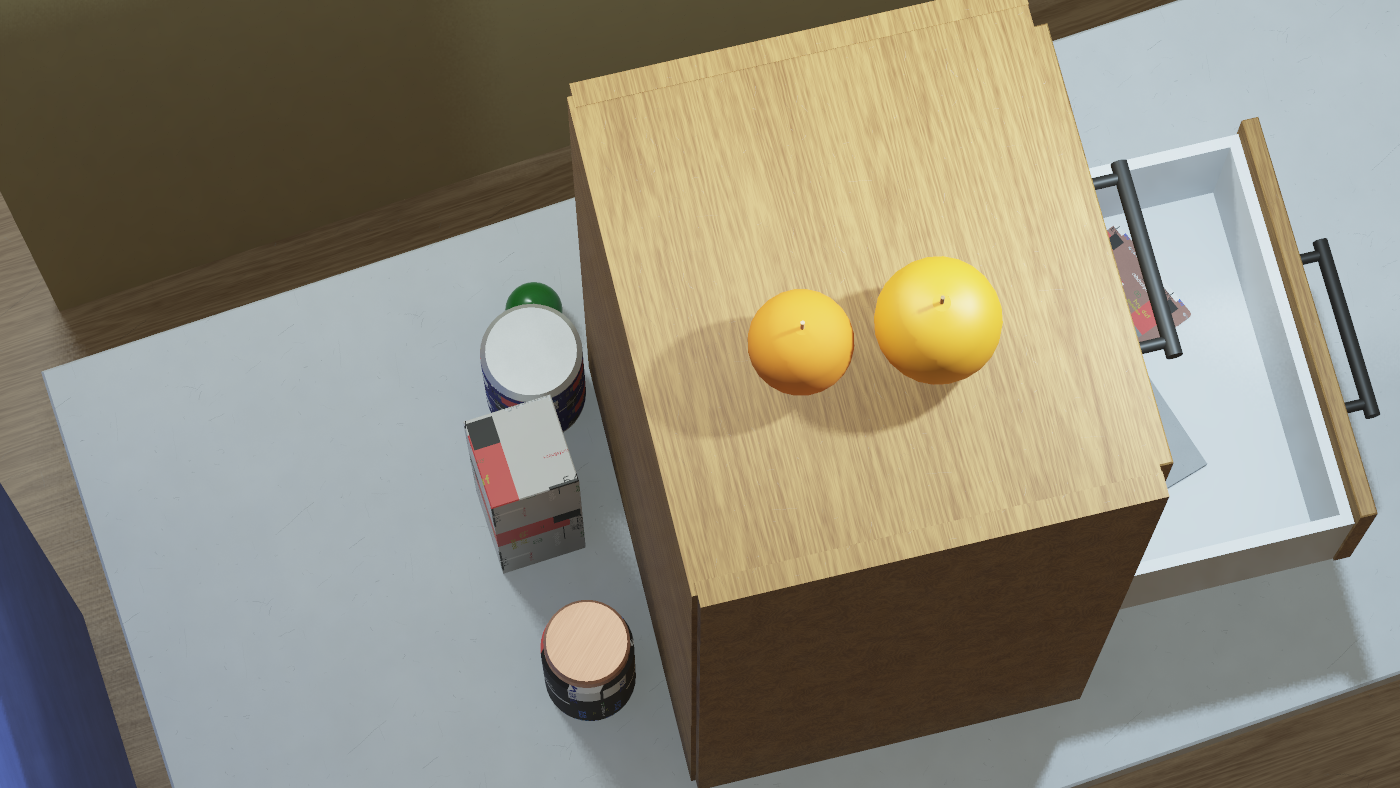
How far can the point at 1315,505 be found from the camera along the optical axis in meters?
2.801

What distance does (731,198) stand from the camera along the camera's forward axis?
245.7 cm

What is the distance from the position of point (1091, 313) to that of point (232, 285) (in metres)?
1.532

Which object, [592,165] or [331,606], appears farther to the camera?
[331,606]

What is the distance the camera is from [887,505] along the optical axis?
2.403 metres

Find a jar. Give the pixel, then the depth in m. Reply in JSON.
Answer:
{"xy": [588, 660], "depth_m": 2.839}

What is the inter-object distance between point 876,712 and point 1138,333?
0.328 metres

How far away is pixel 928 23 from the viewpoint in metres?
2.489

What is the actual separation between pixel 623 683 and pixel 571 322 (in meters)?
0.264

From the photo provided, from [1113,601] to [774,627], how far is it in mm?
283

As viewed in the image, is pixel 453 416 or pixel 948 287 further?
pixel 453 416

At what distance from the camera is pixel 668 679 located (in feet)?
9.571

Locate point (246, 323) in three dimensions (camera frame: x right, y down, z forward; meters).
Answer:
(-0.340, -0.053, 3.033)

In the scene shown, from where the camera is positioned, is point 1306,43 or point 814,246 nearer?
point 814,246

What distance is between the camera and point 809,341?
7.781 ft

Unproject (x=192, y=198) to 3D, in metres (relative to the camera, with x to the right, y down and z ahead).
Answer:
(-0.457, -0.176, 3.646)

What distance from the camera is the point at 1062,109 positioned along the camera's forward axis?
98.16 inches

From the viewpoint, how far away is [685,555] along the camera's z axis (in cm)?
239.4
